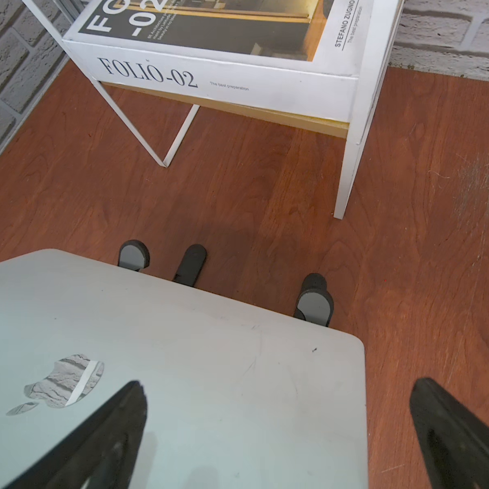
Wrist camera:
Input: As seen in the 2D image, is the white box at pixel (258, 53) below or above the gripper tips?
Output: In the 2D image, the white box at pixel (258, 53) is above the gripper tips.
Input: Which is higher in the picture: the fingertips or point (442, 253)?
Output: In the picture, point (442, 253) appears higher than the fingertips.
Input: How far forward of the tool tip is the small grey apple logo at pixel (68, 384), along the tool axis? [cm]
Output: 3.7 cm or so.
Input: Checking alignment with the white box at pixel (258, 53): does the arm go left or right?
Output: left
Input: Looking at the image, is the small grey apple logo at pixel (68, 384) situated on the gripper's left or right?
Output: The answer is left.
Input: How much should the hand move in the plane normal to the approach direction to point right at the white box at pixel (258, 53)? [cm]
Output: Move 2.2 cm left and 11.5 cm up.
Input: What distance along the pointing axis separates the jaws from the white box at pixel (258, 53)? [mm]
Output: 197 mm forward.
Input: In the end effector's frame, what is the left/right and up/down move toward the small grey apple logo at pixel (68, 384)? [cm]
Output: It's 11.8 cm left and 4.4 cm down.
